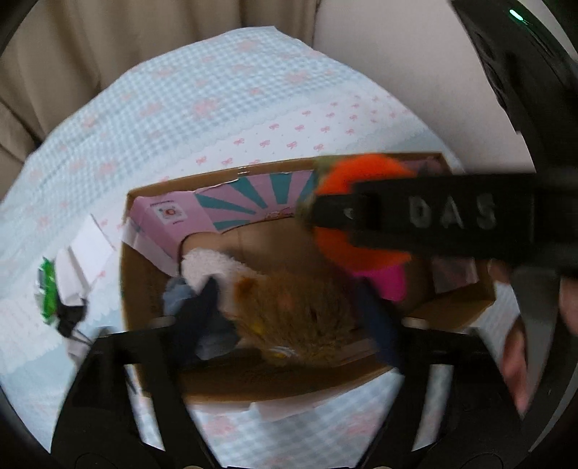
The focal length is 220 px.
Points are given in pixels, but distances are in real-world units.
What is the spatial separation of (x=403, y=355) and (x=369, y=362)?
8.6cm

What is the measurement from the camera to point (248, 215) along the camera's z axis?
0.233 m

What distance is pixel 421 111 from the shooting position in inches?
18.68

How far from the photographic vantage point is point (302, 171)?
0.604 feet

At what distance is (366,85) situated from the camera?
15.48 inches

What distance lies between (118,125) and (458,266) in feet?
1.924

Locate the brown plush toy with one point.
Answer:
(293, 310)

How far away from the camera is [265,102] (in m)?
0.348

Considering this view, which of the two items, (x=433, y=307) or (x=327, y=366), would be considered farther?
(x=433, y=307)

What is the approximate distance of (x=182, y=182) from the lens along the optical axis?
0.168 m

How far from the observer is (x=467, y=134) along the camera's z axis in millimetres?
385

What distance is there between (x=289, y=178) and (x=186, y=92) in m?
0.334

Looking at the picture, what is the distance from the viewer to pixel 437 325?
0.148m

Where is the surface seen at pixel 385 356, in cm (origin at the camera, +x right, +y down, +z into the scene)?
(3.9, 5.4, 7.2)

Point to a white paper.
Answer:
[90,249]

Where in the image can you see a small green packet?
(47, 289)

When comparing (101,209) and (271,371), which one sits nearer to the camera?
(271,371)

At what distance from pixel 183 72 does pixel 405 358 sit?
1.771 feet

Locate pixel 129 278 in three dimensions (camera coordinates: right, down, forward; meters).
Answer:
(-0.129, 0.045, 0.142)

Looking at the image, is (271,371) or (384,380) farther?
(384,380)

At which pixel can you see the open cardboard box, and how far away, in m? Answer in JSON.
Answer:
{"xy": [145, 253], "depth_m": 0.168}
